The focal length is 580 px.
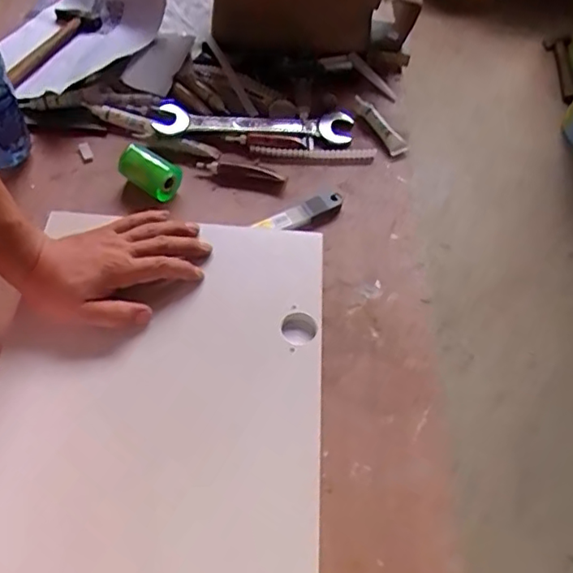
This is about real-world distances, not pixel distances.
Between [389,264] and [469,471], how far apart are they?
80.6 cm

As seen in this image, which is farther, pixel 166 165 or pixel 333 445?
pixel 166 165

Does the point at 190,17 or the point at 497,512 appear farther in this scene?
the point at 497,512

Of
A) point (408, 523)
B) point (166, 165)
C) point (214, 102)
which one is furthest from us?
point (214, 102)

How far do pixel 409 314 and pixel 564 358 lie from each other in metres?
1.034

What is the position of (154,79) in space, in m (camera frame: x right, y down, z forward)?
(-0.178, -0.278, 0.785)

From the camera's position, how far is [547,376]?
1.480 m

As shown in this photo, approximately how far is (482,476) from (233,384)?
941 mm

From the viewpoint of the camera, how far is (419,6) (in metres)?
0.822

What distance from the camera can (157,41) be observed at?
0.815 metres

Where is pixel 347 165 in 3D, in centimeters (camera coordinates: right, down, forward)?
(7.7, -15.2, 73.5)

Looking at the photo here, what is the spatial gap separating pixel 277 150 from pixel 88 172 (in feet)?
0.771

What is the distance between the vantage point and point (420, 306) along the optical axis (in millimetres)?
635

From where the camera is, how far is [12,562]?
43.4cm

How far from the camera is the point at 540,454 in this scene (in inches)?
49.89

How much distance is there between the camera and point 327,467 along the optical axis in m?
0.530

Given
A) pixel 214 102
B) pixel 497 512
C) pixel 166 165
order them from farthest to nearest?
pixel 497 512, pixel 214 102, pixel 166 165

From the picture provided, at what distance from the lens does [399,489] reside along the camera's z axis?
52.0 centimetres

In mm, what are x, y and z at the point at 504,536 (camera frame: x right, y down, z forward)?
(460, 529, 1231)

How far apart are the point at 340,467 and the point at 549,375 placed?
1.133 metres

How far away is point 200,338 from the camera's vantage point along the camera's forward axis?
565mm

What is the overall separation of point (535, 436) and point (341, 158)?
86.5 cm

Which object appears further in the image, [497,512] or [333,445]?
[497,512]
